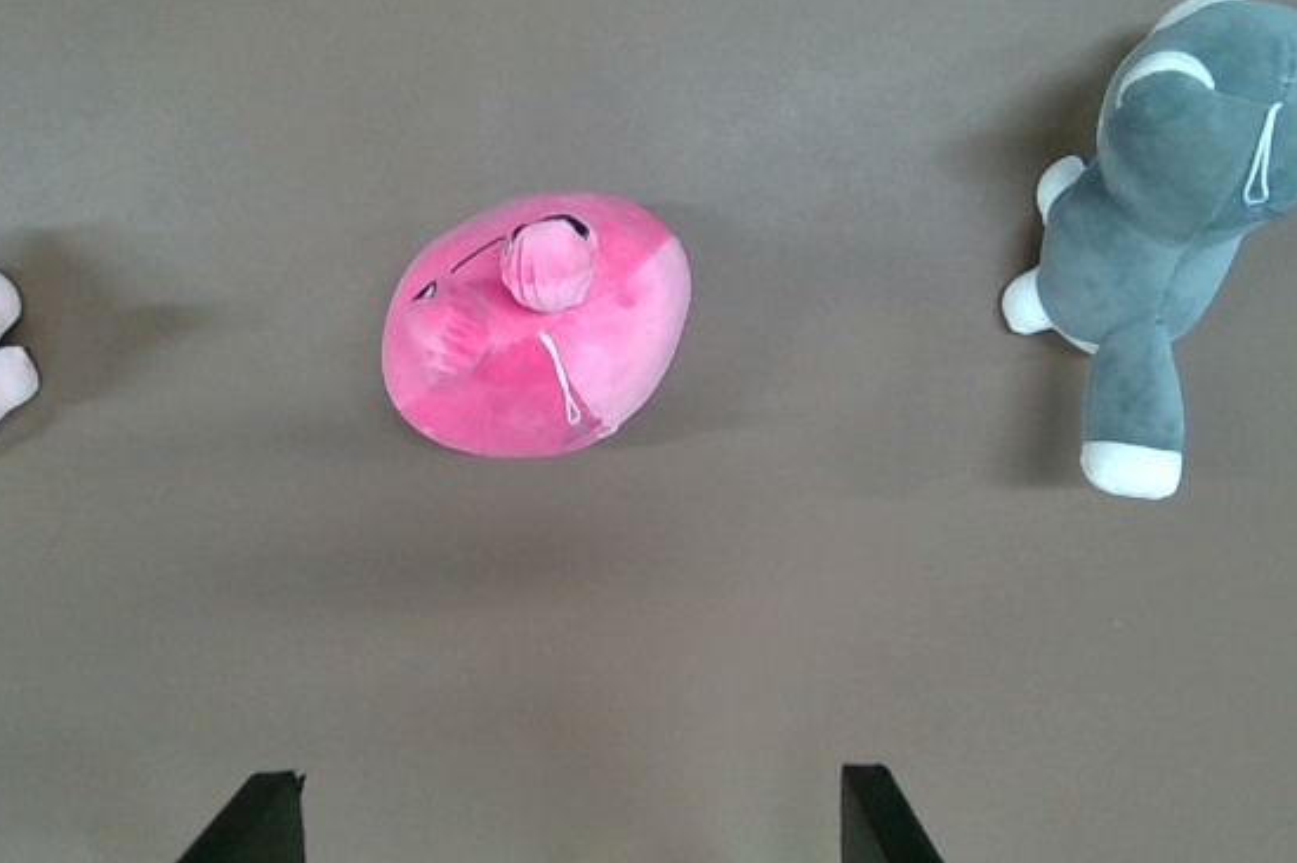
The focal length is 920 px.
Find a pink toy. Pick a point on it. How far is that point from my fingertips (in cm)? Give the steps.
Where the fingertips would meet: at (572, 784), depth ≈ 16.4 cm
Pink toy: at (536, 324), depth ≈ 45.9 cm
Forward = object depth - fingertip depth = 45.9 - 16.4 = 29.5 cm
Right of the fingertips ≈ -3.8 cm
Down from the fingertips ≈ -12.4 cm
Straight-line distance = √(forward² + right² + down²) = √(29.5² + (-3.8)² + (-12.4)²) = 32.2 cm
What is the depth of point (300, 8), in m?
0.572
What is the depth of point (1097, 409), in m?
0.510
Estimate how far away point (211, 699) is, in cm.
68.8
